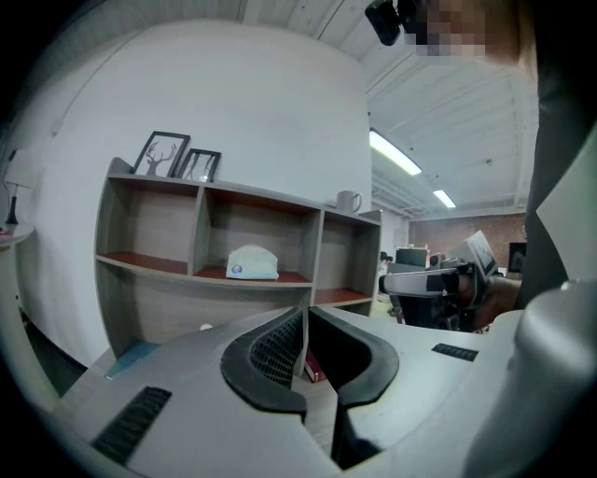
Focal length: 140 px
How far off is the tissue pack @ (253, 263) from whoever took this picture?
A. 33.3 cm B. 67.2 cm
A. 33.3 cm
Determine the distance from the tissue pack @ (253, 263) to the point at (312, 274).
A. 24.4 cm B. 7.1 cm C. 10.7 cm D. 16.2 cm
D. 16.2 cm
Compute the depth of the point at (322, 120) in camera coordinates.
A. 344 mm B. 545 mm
B. 545 mm
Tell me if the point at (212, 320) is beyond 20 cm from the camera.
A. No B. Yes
B. Yes
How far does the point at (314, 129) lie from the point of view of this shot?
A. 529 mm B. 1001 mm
A. 529 mm
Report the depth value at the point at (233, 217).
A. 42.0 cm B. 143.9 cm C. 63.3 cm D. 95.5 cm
A. 42.0 cm
